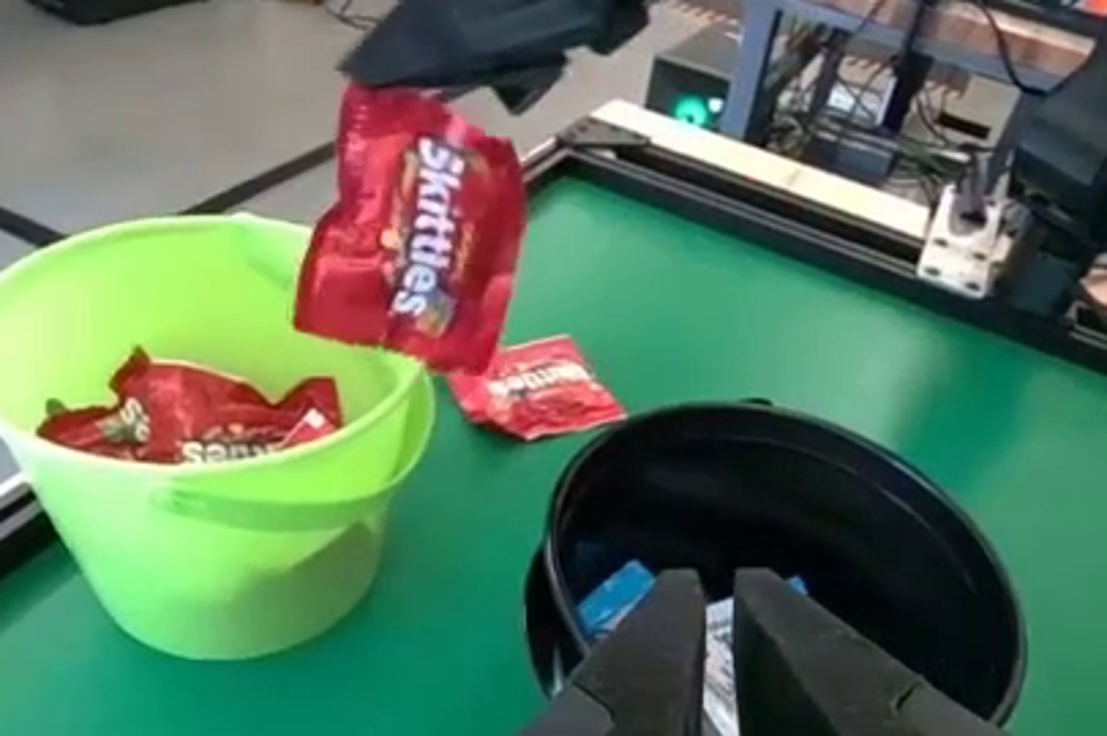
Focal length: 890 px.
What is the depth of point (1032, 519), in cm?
48.4
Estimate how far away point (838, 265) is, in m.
0.651
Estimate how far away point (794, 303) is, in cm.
60.9
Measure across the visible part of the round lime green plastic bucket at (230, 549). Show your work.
Actual size ≈ 16.7 cm
Edges: (91, 235), (347, 611)
Size in pixels = √((347 - 91)² + (611 - 235)²) = 455 px
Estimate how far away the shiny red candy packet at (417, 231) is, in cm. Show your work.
Actual size ≈ 7.6 cm
Edges: (390, 347), (448, 108)
Size in pixels = √((448 - 390)² + (347 - 108)²) = 246 px
Distance from the camera = focal length · actual size / size in pixels = 890 · 7.6 / 246 = 27.5 cm
